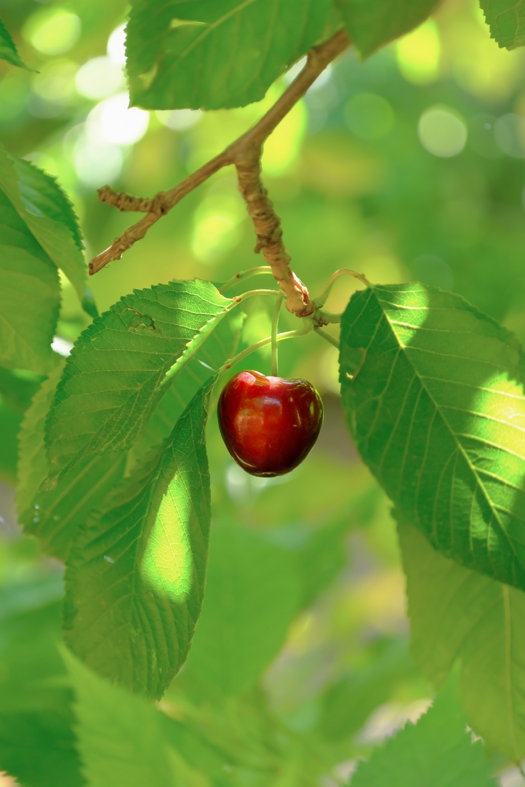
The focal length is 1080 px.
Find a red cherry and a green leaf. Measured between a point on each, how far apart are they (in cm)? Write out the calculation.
Red cherry: at (269, 422), depth ≈ 23.9 cm
Green leaf: at (145, 565), depth ≈ 22.7 cm
Gap across the image ≈ 4.0 cm
Depth gap = 23.9 − 22.7 = 1.2 cm
Straight-line distance = √(gap across the image² + depth gap²) = √(4.0² + 1.2²) = 4.2 cm
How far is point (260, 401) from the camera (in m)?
0.240
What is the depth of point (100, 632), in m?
0.232
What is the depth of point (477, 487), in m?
0.236
